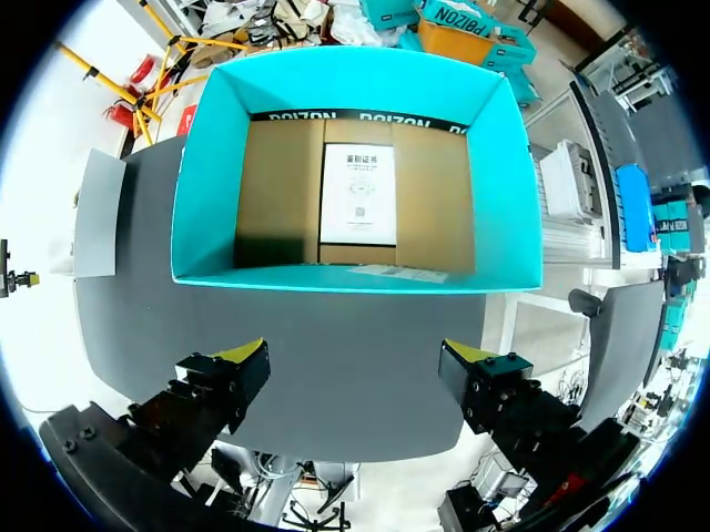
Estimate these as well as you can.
how wide is the paper card seen at (x=357, y=194), more than 0.17 m?
A: Yes B: No
-> B
Give me the depth of the paper card seen at (x=357, y=194).
A: 0.59 m B: 1.72 m C: 0.35 m D: 1.01 m
-> C
What depth would a depth sensor at the camera report for the teal box seen at (x=212, y=166)?
A: 0.25 m B: 0.12 m
-> A
Estimate the true distance between the teal box seen at (x=212, y=166) and the paper card seen at (x=357, y=194).
A: 0.11 m B: 0.44 m C: 0.05 m D: 0.22 m
-> D
